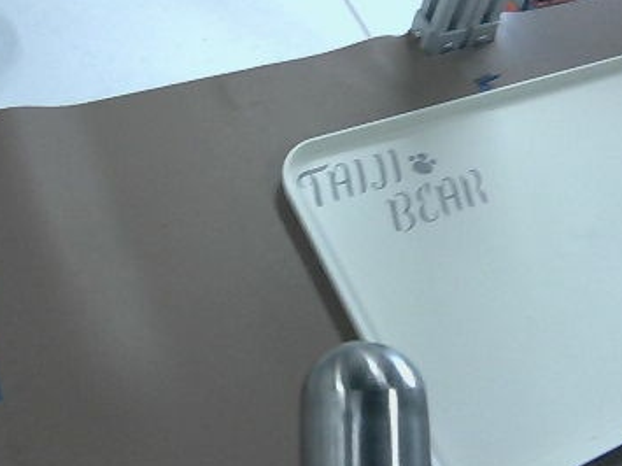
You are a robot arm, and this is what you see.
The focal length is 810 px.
| measured depth of the spot at pixel column 149, row 465 | 421 millimeters |
| the spot at pixel column 370, row 2 range from camera | 805 millimeters |
| the spot at pixel column 381, row 393/the spot at pixel column 158, row 214 closer to camera | the spot at pixel column 381, row 393 |
| camera depth of the spot at pixel column 580, row 183 | 564 millimeters |
| range the spot at pixel column 158, row 214 to the spot at pixel column 149, row 465 | 152 millimeters |
